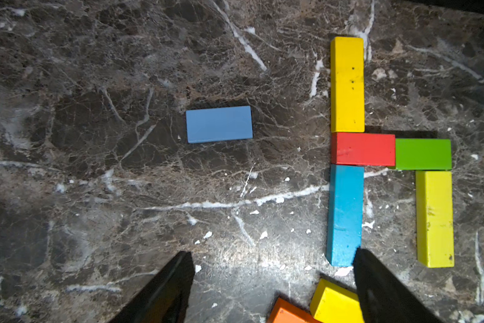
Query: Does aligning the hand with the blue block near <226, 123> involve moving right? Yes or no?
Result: No.
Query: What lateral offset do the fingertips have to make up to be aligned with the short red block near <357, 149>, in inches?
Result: Right by 3.3 inches.
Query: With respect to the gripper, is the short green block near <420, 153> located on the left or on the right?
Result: Right.
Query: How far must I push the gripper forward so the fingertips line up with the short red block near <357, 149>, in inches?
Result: 4.6 inches.
